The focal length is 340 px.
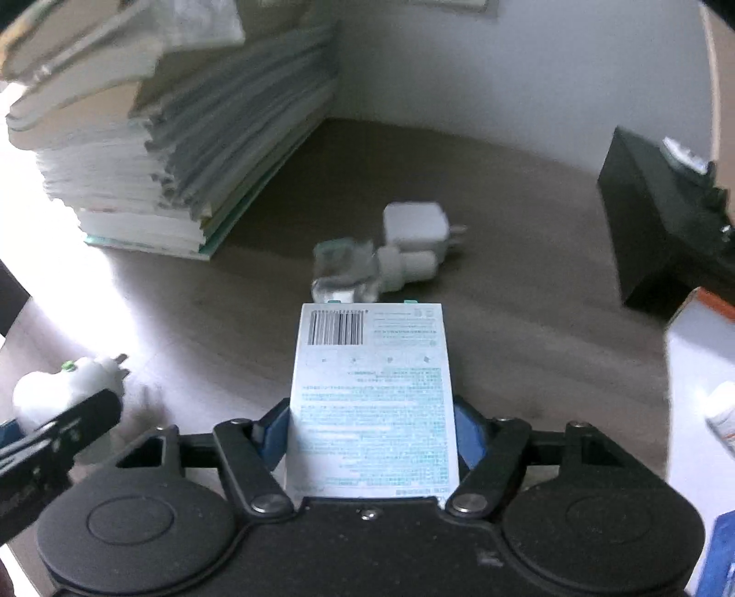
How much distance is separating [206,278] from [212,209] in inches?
2.04

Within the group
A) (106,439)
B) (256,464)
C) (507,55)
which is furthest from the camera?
(507,55)

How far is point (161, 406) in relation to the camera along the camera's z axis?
0.179m

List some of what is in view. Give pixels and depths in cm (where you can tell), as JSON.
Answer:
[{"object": "clear small bottle", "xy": [347, 271]}, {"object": "teal box", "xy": [372, 394], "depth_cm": 12.7}, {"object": "white charger", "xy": [415, 225], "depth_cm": 21.5}]

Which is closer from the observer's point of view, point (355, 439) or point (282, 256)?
point (355, 439)

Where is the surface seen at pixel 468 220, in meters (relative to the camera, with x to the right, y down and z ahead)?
(0.079, -0.081, 0.260)

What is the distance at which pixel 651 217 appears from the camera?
0.171 metres

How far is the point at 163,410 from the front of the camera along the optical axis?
0.581 ft

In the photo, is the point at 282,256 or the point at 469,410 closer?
the point at 469,410

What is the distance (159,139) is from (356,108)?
298 millimetres

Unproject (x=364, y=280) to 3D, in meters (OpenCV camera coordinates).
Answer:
(-0.004, -0.024, 0.196)

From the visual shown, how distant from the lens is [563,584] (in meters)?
0.033

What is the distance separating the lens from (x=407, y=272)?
0.201 meters

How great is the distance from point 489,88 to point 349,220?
0.234 meters

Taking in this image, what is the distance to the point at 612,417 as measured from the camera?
0.163m

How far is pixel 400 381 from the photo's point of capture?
130 millimetres

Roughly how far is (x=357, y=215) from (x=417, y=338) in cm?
15.9

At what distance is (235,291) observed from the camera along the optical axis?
22.7 cm
